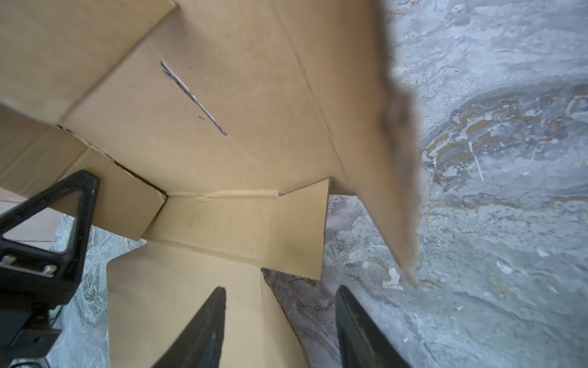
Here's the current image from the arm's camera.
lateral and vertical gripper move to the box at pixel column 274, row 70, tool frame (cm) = 0.3 to the left; 8.8 up
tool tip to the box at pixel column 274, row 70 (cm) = 8.9
